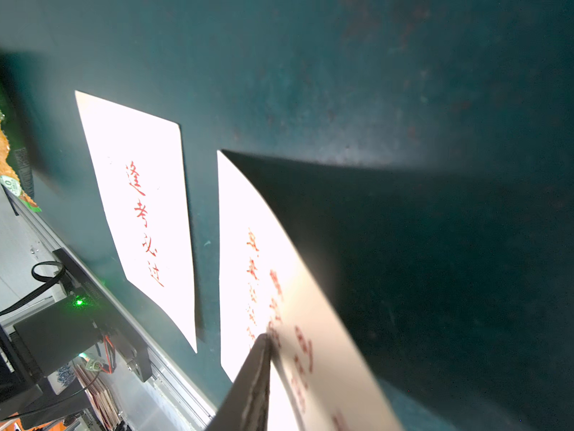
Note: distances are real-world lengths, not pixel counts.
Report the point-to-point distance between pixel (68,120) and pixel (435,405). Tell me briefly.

Around 243 millimeters, point to point.

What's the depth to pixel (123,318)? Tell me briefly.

The camera is 256 millimeters from pixel (123,318).

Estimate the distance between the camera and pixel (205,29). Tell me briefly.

Its depth is about 79 millimeters.

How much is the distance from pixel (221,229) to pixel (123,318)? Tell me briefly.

Straight line: 224 millimeters.

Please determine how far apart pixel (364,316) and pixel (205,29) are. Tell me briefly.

Estimated: 103 millimeters.

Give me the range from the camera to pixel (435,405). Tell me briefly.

The camera is 77 millimeters from pixel (435,405).

